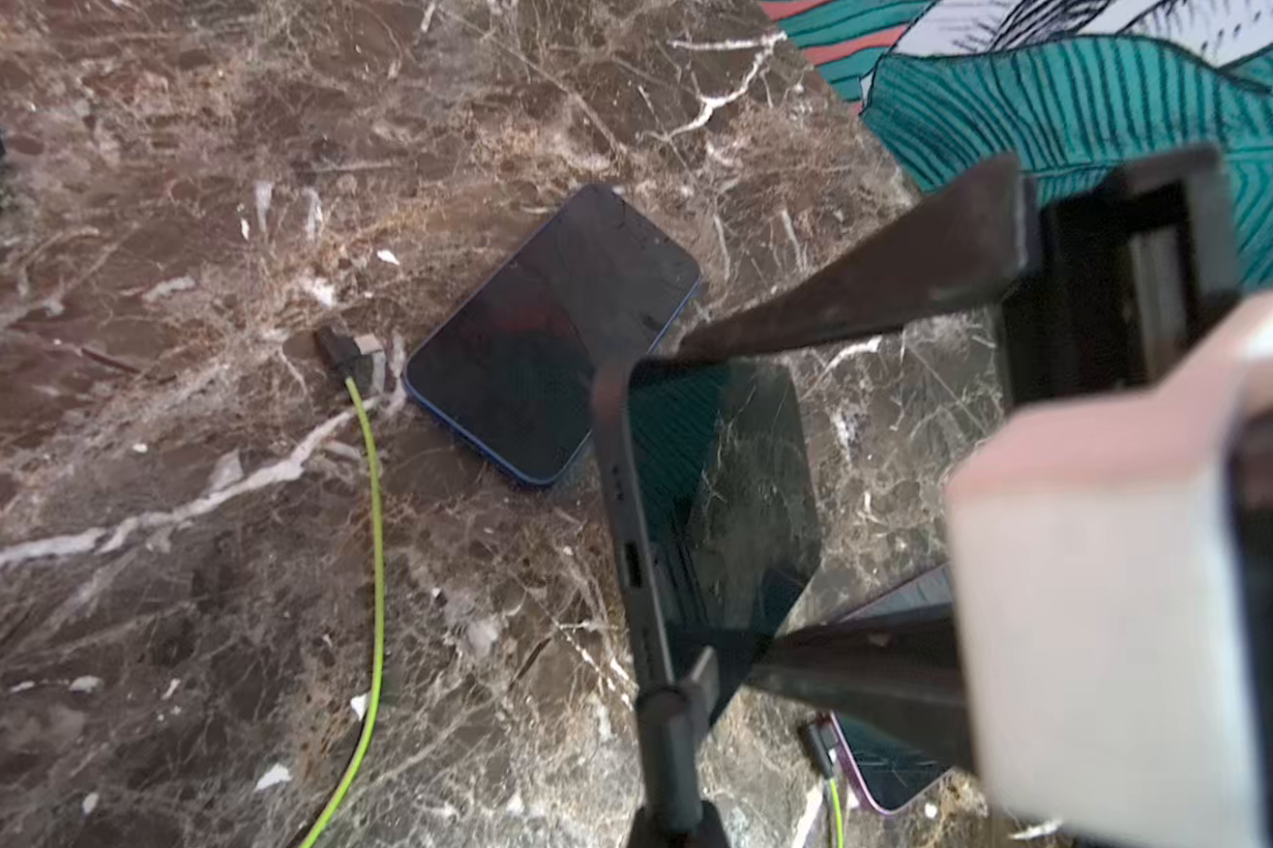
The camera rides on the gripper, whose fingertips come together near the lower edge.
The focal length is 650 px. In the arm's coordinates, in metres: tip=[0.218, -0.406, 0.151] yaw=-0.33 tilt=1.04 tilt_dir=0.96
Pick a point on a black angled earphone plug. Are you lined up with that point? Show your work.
Black angled earphone plug: pixel (675, 748)
Where the gripper would land if lowered straight down: (492, 846)
Offset right in the image ≈ -0.009 m, after correcting for the viewing angle (in raw pixels, the point is right of the landing spot)
Offset up in the image ≈ 0.008 m
Image right, in the arm's axes = (cos(yaw), sin(yaw)) = (cos(-0.33), sin(-0.33)) = (0.946, -0.324)
Image up, in the arm's axes = (-sin(yaw), cos(yaw)) = (0.324, 0.946)
Move = offset right × image right + offset up × image up = -0.009 × (0.946, -0.324) + 0.008 × (0.324, 0.946) = (-0.006, 0.010) m
Goal = tip + move = (0.218, -0.406) + (-0.006, 0.010) = (0.212, -0.396) m
Length of the move = √((-0.006)² + 0.010²) = 0.012 m
Lined up (within 0.02 m)? 0.012 < 0.02, so yes
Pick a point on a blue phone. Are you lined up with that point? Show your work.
Blue phone: pixel (558, 338)
Where the gripper would land if lowered straight down: (492, 846)
Offset right in the image ≈ 0.002 m
Offset up in the image ≈ 0.176 m
Image right, in the arm's axes = (cos(yaw), sin(yaw)) = (cos(-0.33), sin(-0.33)) = (0.946, -0.324)
Image up, in the arm's axes = (-sin(yaw), cos(yaw)) = (0.324, 0.946)
Move = offset right × image right + offset up × image up = 0.002 × (0.946, -0.324) + 0.176 × (0.324, 0.946) = (0.059, 0.166) m
Goal = tip + move = (0.218, -0.406) + (0.059, 0.166) = (0.277, -0.240) m
Length of the move = √(0.059² + 0.166²) = 0.176 m
Lined up (within 0.02 m)? 0.176 ≥ 0.02, so no
